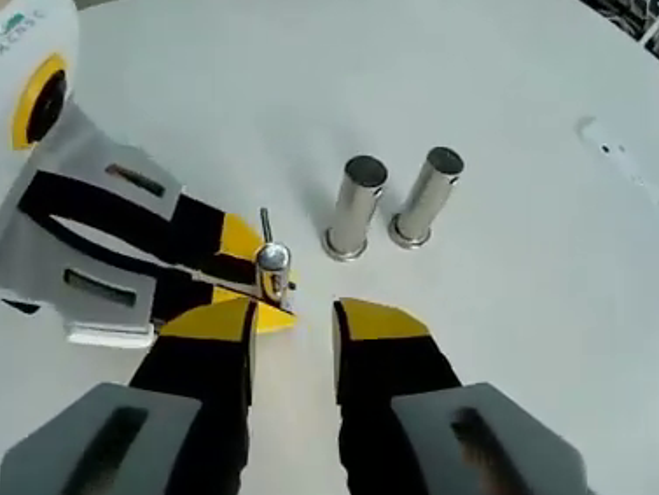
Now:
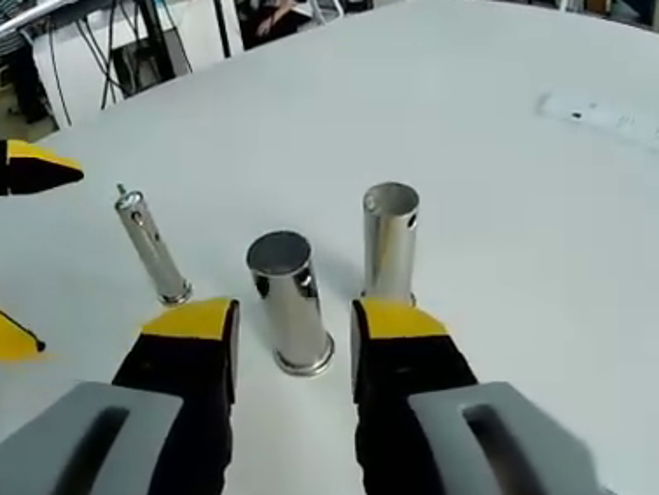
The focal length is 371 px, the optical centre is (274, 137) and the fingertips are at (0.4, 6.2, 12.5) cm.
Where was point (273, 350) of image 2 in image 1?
[323, 231]
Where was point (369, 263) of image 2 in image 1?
[412, 195]
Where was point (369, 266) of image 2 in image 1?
[411, 198]
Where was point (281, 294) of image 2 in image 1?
[358, 200]
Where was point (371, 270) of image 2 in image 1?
[411, 200]
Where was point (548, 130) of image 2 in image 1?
[577, 154]
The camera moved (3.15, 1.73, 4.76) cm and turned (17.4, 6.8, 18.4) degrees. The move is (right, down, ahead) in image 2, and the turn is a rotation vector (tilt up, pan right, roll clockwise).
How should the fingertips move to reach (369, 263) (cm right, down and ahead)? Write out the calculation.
In image 1: (412, 195)
Lens distortion: too large to triangulate
Depth: about 13.1 cm
Right of the camera: about 3.6 cm
Down from the camera: about 4.7 cm
Offset = (right, down, depth) - fingertips = (3.6, 4.7, 13.1) - (0.4, 6.2, 12.5) = (3.2, -1.5, 0.6) cm
Is that point where the fingertips would close? maybe
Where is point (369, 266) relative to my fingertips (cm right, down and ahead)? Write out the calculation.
In image 1: (411, 198)
Lens distortion: too large to triangulate
Depth: about 13.2 cm
Right of the camera: about 3.6 cm
Down from the camera: about 4.9 cm
Offset = (right, down, depth) - fingertips = (3.6, 4.9, 13.2) - (0.4, 6.2, 12.5) = (3.2, -1.3, 0.7) cm
Is that point where the fingertips would close? maybe
